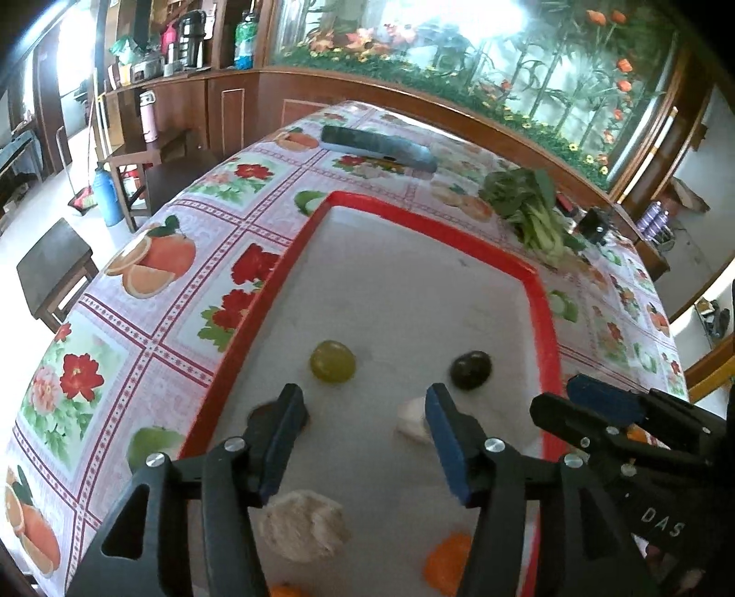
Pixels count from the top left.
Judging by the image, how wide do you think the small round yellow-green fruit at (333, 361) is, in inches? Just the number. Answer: 1.0
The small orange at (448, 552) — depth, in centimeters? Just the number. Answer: 9.5
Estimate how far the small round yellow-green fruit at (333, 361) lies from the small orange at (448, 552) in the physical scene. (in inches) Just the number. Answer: 4.6
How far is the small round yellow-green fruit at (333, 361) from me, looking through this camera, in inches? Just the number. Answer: 5.8
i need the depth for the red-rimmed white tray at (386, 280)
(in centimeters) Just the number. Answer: 20.9
